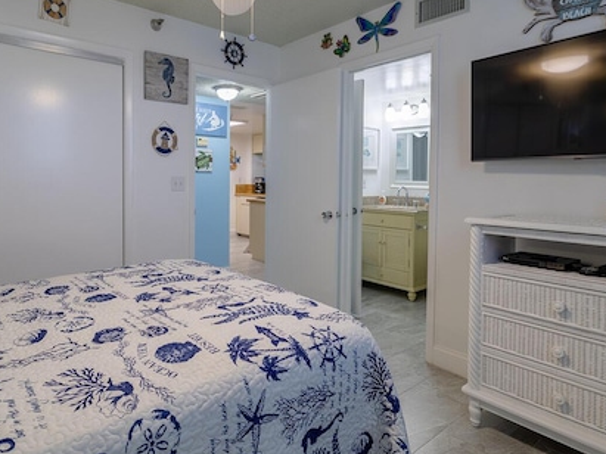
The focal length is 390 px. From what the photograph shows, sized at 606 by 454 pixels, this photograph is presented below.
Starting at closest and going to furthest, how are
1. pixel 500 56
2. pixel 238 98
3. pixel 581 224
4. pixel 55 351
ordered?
pixel 55 351 → pixel 581 224 → pixel 500 56 → pixel 238 98

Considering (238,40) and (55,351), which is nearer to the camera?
(55,351)

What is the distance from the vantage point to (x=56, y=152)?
237 centimetres

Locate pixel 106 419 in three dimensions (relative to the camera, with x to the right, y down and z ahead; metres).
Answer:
(-0.39, 0.37, 0.76)

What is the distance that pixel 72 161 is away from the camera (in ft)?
8.03

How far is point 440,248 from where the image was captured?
8.70 feet

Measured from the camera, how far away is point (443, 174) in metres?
2.59

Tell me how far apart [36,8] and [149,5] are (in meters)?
0.74

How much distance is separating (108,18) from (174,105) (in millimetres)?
746

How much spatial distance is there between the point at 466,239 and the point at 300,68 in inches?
80.5

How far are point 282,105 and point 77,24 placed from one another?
1.78 m

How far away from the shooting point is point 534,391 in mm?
1921

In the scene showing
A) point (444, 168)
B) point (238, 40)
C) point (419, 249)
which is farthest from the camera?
point (419, 249)

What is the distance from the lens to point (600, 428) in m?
1.76

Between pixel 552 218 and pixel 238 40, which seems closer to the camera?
pixel 552 218

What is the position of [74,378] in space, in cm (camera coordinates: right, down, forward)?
(-54, 35, 89)

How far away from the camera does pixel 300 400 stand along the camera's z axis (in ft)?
3.44

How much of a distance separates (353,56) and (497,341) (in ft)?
7.17

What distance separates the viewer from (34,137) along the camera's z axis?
7.46 ft

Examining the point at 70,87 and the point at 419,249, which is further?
the point at 419,249

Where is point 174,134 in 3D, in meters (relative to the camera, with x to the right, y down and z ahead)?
(-1.02, -0.74, 2.90)

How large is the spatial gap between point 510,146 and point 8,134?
294 cm

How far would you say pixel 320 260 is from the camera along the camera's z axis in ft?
10.9
